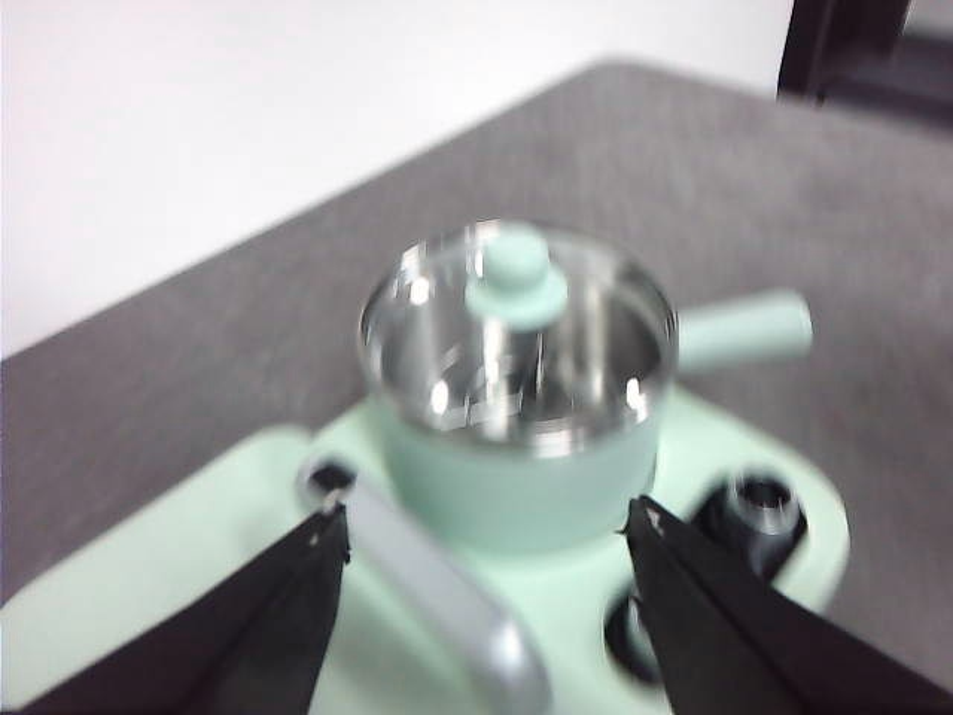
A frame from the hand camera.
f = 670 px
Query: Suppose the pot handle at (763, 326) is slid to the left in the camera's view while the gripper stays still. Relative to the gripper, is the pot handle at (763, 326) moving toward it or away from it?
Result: toward it
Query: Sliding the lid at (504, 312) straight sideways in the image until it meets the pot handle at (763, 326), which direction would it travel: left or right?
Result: right
